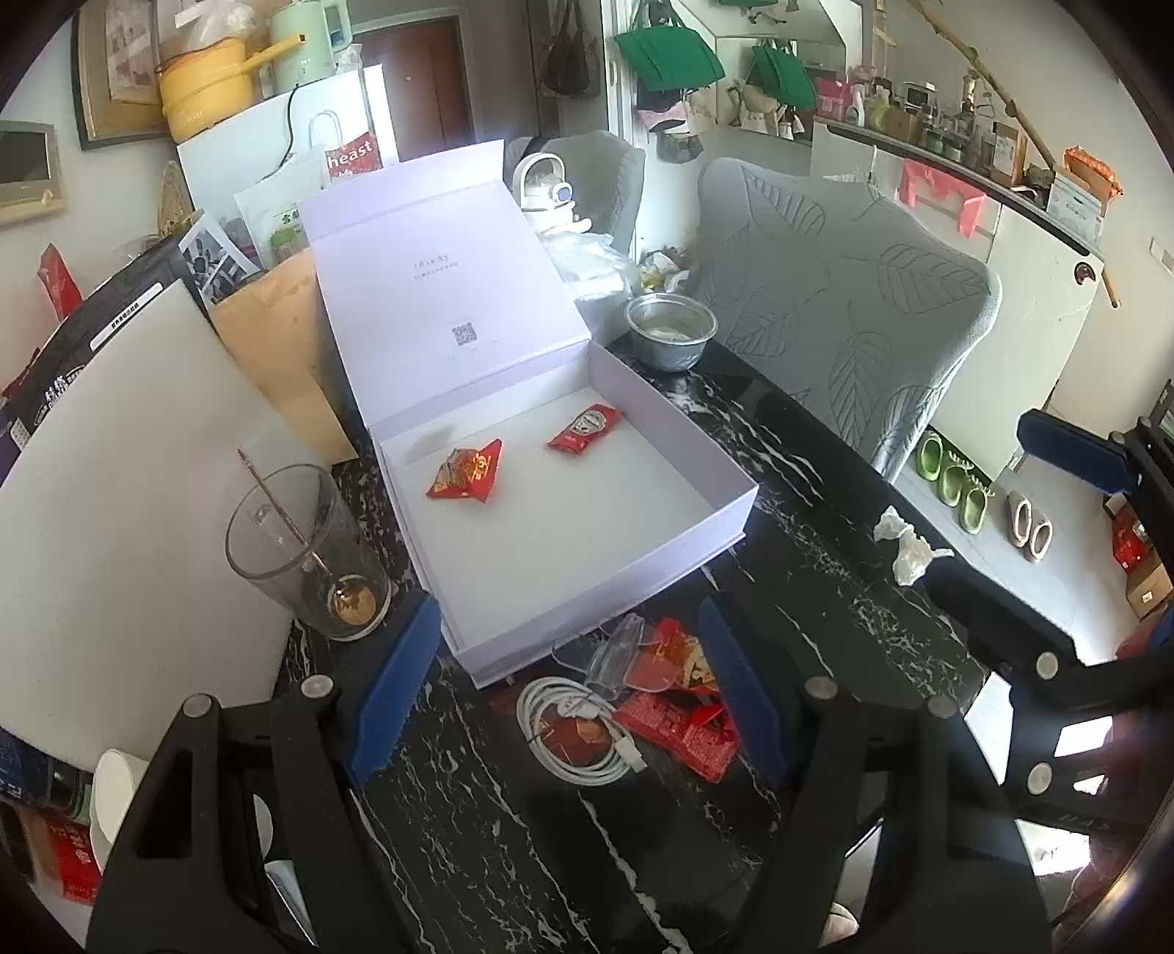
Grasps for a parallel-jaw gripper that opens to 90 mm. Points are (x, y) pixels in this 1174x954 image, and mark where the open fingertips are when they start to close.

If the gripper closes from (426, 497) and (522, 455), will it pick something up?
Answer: Yes

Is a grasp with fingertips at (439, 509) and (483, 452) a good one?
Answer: Yes

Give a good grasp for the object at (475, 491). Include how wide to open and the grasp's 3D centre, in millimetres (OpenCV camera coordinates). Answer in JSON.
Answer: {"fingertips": [[435, 466], [511, 498]], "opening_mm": 81, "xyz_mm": [-84, 8, 369]}

